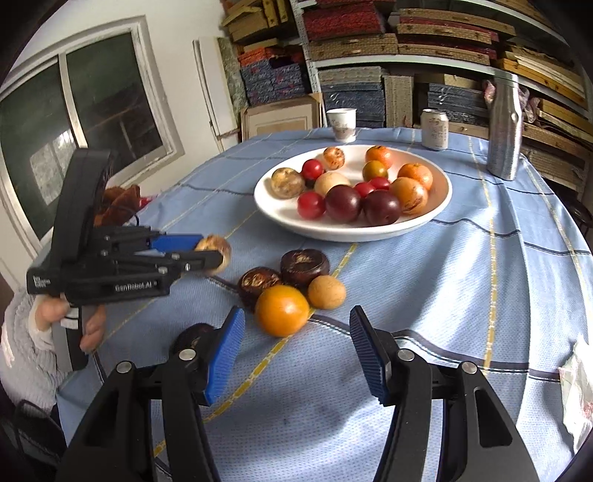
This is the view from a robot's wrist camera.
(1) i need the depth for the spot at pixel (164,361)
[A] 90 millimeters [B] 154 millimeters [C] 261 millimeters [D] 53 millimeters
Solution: B
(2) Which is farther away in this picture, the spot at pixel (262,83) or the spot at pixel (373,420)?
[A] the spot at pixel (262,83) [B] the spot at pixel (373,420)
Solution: A
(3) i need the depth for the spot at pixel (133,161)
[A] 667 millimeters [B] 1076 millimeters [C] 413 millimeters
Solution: B
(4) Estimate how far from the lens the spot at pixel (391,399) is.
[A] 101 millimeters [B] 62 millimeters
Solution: B
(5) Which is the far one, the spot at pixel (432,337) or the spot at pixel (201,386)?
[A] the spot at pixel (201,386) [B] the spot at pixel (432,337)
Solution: B
